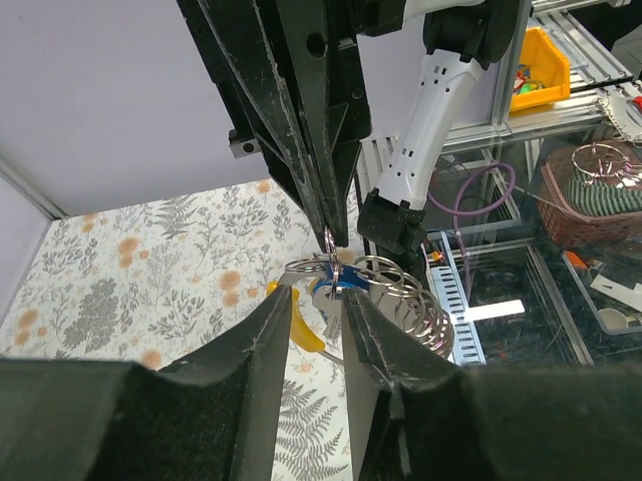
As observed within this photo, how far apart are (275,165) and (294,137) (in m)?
0.051

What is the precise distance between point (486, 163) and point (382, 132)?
219 mm

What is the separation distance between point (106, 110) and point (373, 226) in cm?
57.4

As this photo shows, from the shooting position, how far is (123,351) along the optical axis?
0.646m

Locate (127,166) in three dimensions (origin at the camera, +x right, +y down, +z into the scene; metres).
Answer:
(-0.427, -0.173, 0.846)

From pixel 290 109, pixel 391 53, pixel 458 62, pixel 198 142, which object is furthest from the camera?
pixel 198 142

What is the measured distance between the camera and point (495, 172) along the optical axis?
0.721 metres

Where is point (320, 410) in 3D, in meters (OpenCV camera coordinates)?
(-0.004, 0.223, 0.527)

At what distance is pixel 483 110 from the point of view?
78.0 centimetres

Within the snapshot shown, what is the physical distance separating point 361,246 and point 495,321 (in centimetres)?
24.1

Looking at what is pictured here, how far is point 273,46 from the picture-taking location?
6.22 inches

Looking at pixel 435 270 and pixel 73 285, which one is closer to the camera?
pixel 435 270

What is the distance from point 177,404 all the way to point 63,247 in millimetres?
963

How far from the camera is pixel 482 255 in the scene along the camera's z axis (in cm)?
62.1

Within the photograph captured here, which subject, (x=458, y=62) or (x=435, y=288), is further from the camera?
(x=435, y=288)

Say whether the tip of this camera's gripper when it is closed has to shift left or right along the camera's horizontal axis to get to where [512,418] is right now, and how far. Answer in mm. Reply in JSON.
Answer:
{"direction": "right", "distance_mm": 19}

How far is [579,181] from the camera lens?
0.670 meters

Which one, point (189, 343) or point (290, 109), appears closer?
point (290, 109)

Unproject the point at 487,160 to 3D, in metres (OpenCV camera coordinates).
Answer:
(0.317, -0.165, 0.753)

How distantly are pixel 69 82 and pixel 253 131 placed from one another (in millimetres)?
693

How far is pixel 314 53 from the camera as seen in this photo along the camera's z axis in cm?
15.7

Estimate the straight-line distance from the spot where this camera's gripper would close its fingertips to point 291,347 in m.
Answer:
0.464

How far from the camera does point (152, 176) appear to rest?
87.0 cm

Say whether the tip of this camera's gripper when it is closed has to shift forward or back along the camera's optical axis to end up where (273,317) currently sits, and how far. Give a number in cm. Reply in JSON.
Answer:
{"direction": "back", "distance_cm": 4.2}

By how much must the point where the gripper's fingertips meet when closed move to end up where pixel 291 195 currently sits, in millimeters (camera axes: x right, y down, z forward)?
(-12, -43, 41)

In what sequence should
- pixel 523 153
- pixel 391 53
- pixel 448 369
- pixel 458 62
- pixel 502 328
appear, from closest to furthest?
1. pixel 448 369
2. pixel 458 62
3. pixel 502 328
4. pixel 391 53
5. pixel 523 153

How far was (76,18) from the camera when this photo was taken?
612mm
